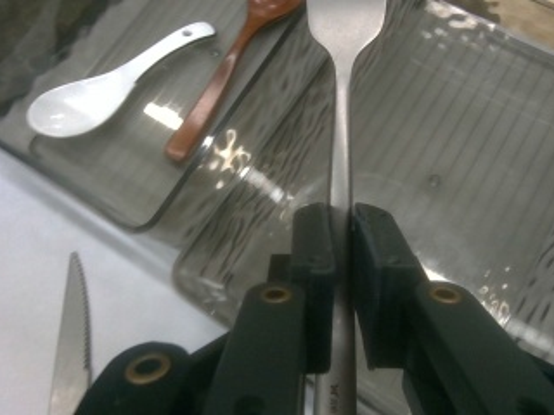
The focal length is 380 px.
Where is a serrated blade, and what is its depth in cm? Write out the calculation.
Position in the image: (70, 381)
Endpoints: (59, 333), (89, 336)
Size in pixels = sqrt((89 - 59)**2 + (336 - 333)**2) = 30 px
Actual size ~ 1.8 cm
Depth = focal length * actual size / size in pixels = 380 * 1.8 / 30 = 22.8 cm
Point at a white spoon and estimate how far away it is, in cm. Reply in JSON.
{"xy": [70, 109], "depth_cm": 24.4}
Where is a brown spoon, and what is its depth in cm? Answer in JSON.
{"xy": [194, 120], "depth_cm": 24.8}
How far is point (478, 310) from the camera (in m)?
0.064
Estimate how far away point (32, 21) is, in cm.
24.3
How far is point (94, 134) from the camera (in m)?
0.258
